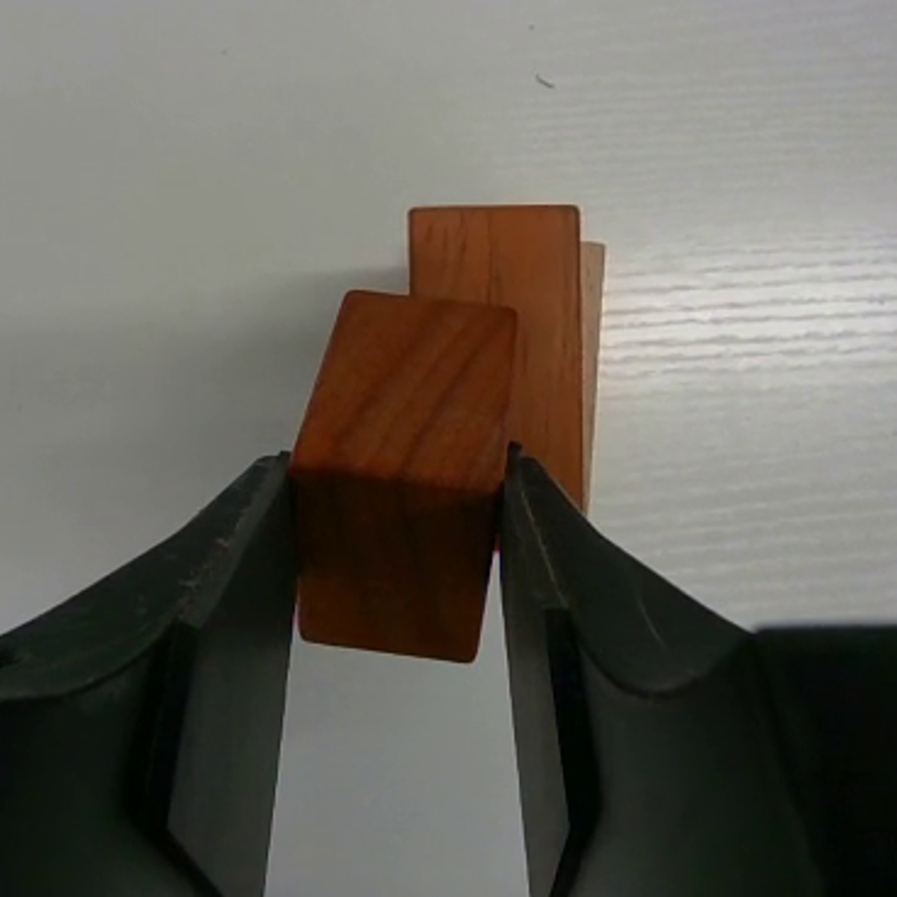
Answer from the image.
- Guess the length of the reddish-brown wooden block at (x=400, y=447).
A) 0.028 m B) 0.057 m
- B
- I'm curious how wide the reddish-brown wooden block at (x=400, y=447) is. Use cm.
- 2.9 cm
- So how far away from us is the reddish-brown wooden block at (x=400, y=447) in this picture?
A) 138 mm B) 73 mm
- A
